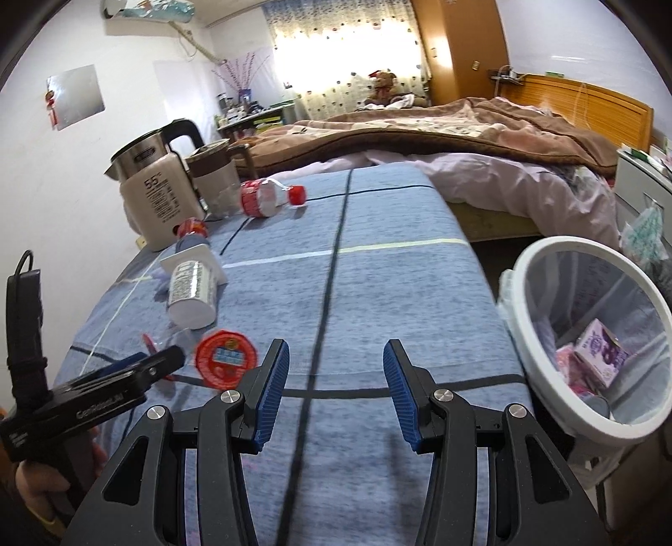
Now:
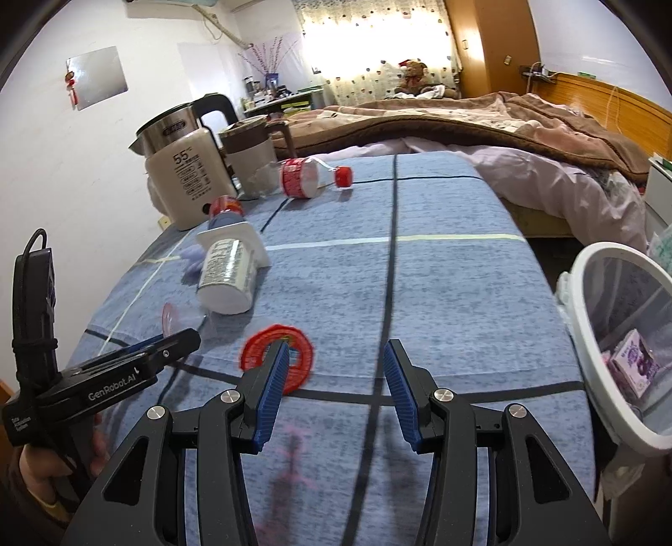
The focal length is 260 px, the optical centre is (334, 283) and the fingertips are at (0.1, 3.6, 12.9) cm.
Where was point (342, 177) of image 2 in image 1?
[295, 196]
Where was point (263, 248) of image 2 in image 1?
[220, 266]
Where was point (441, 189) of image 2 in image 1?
[388, 200]
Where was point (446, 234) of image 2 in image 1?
[385, 243]
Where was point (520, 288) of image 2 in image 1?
[453, 288]
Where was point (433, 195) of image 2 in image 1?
[379, 206]
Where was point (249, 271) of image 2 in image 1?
[210, 287]
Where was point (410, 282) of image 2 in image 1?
[346, 290]
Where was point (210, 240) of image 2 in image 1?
[173, 263]
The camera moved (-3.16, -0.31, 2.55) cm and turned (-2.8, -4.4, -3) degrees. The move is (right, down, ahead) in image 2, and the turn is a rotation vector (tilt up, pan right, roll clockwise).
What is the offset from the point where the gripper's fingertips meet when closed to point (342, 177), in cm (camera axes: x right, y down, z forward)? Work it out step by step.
In image 1: (295, 196)
Lens distortion: too large to triangulate
Estimated depth: about 31.9 cm
Right of the camera: about 1.0 cm
Down from the camera: about -13.8 cm
From the fingertips = (right, down, depth) - fingertips = (1.0, -13.8, 31.9) - (0.1, 3.6, 12.9) = (0.9, -17.4, 19.0) cm
Between the fingers? no
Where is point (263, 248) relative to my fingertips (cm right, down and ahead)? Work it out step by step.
In image 1: (220, 266)
Lens distortion: too large to triangulate
Estimated depth: about 23.2 cm
Right of the camera: about -6.5 cm
Down from the camera: about -3.3 cm
From the fingertips = (right, down, depth) - fingertips = (-6.5, -3.3, 23.2) - (0.1, 3.6, 12.9) = (-6.6, -6.9, 10.3) cm
Between the fingers? no
